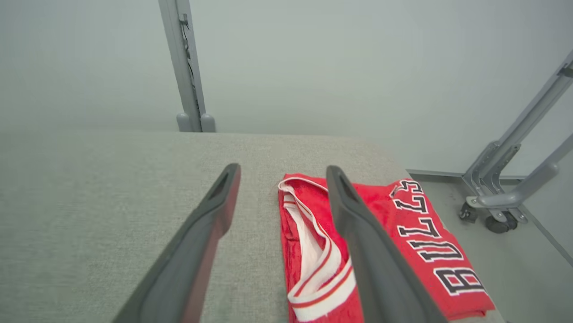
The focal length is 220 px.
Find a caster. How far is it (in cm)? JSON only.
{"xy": [498, 227], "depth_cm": 67.9}
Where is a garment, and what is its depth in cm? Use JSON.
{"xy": [323, 297], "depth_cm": 17.9}
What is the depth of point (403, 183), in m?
0.306
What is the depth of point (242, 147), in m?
0.365
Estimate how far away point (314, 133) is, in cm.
70.1
